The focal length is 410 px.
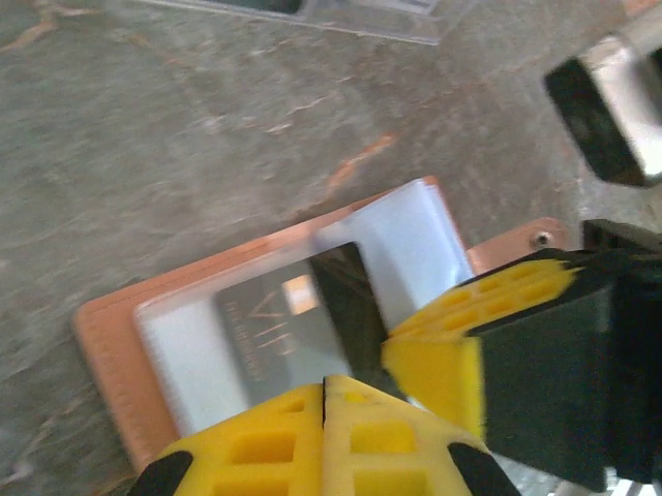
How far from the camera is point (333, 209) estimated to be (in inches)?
6.35

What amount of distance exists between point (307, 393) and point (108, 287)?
6.4 centimetres

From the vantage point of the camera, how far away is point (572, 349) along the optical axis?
104 mm

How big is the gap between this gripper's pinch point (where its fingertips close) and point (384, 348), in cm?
5.1

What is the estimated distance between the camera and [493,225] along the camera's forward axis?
22.6 centimetres

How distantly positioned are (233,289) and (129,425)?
4.4cm

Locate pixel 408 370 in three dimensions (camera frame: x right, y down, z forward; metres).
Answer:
(0.027, 0.040, 0.132)

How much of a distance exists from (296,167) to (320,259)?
0.042 metres

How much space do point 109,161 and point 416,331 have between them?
108mm

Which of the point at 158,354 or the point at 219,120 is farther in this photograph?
the point at 219,120

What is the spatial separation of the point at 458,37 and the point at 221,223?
207mm

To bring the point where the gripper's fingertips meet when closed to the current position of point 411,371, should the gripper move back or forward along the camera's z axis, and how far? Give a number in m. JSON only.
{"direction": "forward", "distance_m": 0.037}

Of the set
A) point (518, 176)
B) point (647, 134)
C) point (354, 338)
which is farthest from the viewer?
point (518, 176)

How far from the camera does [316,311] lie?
5.06 inches

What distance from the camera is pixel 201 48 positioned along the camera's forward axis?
0.143 metres

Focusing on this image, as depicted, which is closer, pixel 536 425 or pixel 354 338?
pixel 536 425

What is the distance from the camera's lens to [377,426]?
0.233 feet

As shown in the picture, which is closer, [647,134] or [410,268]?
[647,134]

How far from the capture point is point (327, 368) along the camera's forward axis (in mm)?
128

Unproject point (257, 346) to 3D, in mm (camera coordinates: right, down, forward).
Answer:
(-20, 29, 120)

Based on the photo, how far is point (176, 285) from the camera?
118mm

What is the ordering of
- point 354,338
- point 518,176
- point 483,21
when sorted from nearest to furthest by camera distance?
1. point 354,338
2. point 518,176
3. point 483,21

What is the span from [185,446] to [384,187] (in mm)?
139

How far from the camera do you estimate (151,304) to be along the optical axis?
0.112 metres

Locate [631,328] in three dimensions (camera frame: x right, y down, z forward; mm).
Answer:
(80, 21, 106)

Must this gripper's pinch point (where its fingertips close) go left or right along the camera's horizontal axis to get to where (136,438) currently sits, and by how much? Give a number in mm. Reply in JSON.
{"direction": "left", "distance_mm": 50}

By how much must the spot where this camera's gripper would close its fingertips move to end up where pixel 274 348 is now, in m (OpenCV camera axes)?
(-0.016, -0.005, 0.028)
